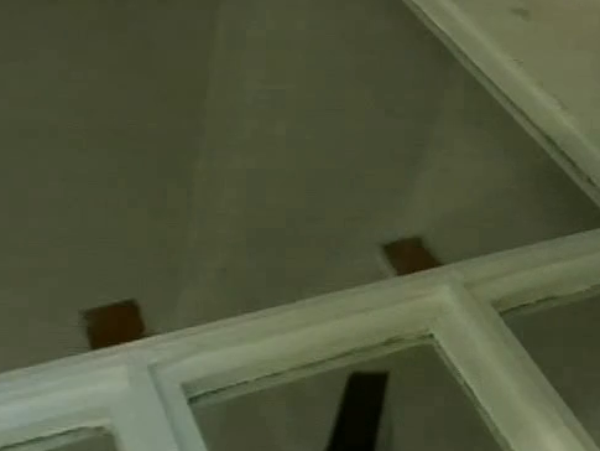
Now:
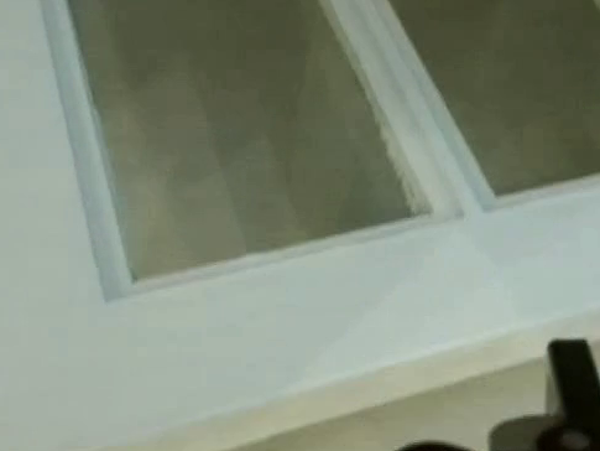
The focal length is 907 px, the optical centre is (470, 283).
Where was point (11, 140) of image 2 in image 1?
out of view
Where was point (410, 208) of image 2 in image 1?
out of view
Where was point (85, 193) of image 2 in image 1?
out of view
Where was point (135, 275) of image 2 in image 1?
out of view
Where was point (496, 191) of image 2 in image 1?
out of view
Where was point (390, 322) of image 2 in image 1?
out of view
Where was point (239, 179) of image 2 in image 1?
out of view
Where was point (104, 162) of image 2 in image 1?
out of view
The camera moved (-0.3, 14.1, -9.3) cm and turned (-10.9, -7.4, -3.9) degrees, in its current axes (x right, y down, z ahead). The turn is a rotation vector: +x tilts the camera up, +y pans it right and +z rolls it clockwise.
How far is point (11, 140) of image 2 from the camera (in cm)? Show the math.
In image 1: out of view, so can't triangulate
Estimated depth ≈ 32.4 cm
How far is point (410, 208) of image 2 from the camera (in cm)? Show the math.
In image 1: out of view, so can't triangulate
Estimated depth ≈ 34.1 cm
